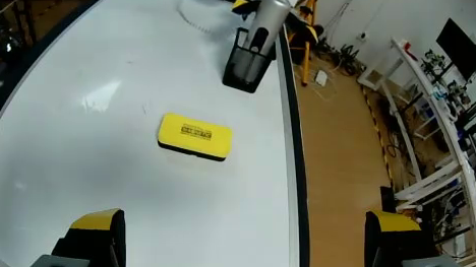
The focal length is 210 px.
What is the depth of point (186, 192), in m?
0.281
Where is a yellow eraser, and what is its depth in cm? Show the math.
Location: (182, 134)
Opposite edges: (159, 128), (230, 146)
Size in the image = √((230 − 159)² + (146 − 128)²) = 73 px
Physical size ≈ 10.9 cm
Distance = focal length × physical size ÷ size in the image = 210 × 10.9 ÷ 73 = 31.4 cm
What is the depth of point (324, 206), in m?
1.234
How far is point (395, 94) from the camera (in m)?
2.666
